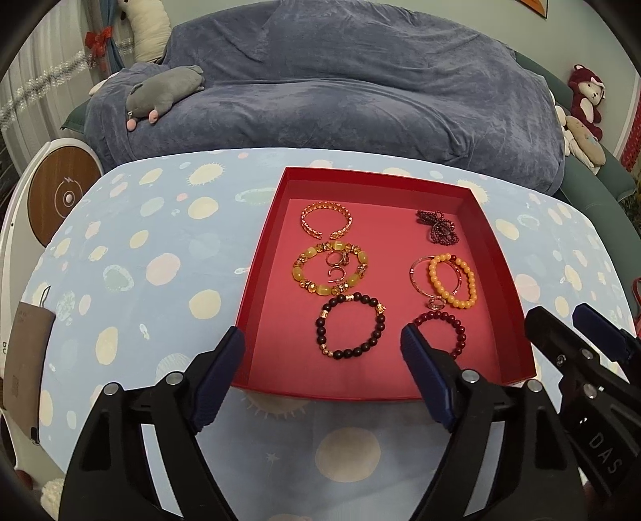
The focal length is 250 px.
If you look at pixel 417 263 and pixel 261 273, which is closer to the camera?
pixel 261 273

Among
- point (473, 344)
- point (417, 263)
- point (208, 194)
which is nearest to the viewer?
point (473, 344)

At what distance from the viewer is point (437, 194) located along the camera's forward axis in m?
0.284

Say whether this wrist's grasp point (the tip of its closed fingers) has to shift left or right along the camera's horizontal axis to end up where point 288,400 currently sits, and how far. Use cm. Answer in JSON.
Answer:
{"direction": "left", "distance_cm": 2.5}

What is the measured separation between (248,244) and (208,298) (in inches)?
3.04

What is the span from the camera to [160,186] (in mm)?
346

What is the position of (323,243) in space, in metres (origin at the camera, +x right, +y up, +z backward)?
(0.003, 0.018, -0.260)

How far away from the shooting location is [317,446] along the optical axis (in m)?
0.149

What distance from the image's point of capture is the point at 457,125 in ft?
2.287

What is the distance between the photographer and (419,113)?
70.1cm

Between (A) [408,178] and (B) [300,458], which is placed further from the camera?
(A) [408,178]

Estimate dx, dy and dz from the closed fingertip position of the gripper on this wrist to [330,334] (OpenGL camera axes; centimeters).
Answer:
(0.9, -2.9, -7.5)

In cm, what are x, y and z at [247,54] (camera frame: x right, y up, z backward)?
(-37.1, 104.4, -88.5)

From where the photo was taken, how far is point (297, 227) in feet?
0.926

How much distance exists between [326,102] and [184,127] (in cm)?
52.1

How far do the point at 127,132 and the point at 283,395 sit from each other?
45.45 inches

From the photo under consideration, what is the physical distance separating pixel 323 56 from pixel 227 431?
127.0 cm

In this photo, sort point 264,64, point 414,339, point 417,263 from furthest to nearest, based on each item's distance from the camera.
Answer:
point 264,64 > point 417,263 > point 414,339

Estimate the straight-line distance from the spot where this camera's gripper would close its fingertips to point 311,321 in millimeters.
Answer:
86

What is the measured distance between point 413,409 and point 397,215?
0.224 meters

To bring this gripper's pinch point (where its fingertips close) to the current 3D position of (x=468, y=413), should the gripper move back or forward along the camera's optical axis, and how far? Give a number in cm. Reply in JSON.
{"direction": "back", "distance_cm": 7.9}

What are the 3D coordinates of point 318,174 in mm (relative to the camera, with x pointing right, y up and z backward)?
(-3, 102, -281)

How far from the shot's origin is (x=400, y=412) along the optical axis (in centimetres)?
16.4

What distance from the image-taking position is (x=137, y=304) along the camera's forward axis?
0.214 meters

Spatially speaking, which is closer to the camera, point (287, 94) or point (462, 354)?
point (462, 354)

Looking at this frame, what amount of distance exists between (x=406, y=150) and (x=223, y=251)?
73.3cm

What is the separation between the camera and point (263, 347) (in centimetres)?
19.7
